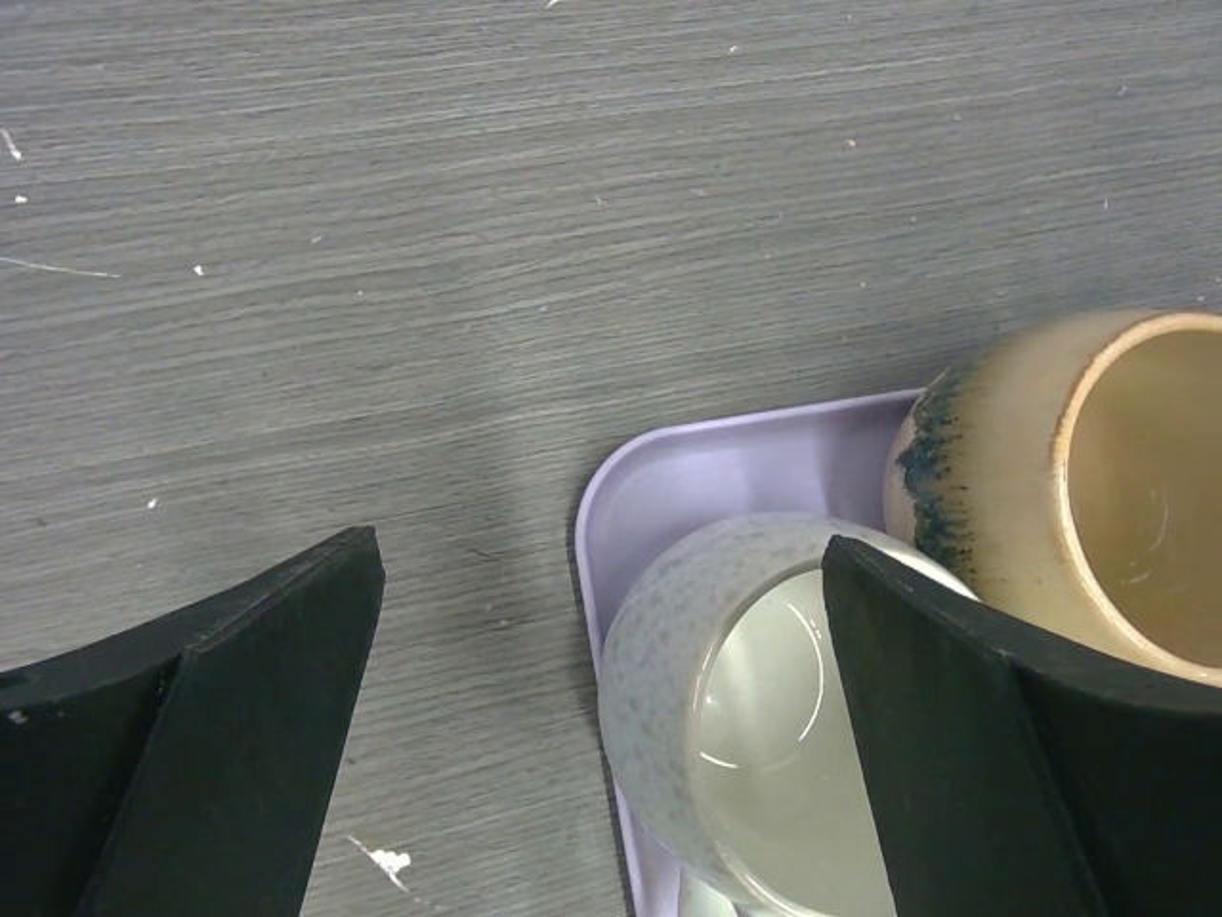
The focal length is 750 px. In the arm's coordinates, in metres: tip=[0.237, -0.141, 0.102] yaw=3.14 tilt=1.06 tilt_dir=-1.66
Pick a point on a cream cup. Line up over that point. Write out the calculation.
Cream cup: pixel (764, 707)
Where the gripper would land: (558, 561)
Error right in the picture ≈ 0.062 m
Error up in the picture ≈ -0.044 m
Picture right, in the arm's axes = (cos(yaw), sin(yaw)) = (cos(3.14), sin(3.14)) = (-1.000, 0.002)
Picture up, in the arm's axes = (-sin(yaw), cos(yaw)) = (-0.002, -1.000)
Move = error right · picture right + error up · picture up = 0.062 · (-1.000, 0.002) + (-0.044) · (-0.002, -1.000) = (-0.062, 0.044) m
New position = tip + move = (0.237, -0.141) + (-0.062, 0.044) = (0.175, -0.097) m
Length of the move = √((-0.062)² + 0.044²) = 0.076 m
Lined up already (within 0.02 m)? 0.076 ≥ 0.02, so no
